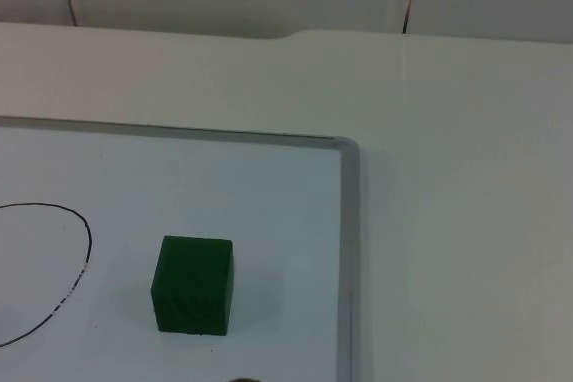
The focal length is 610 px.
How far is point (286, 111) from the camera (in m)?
0.613
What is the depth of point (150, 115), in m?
0.602
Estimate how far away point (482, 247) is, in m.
0.499
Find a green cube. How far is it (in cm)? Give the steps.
Location: (193, 283)
Opposite edges: (189, 333), (195, 237)
Size in pixels = √((195 - 189)² + (333 - 237)²) = 96 px
Real size ≈ 6.8 cm
Depth = focal length × real size / size in pixels = 610 × 6.8 / 96 = 43.2 cm
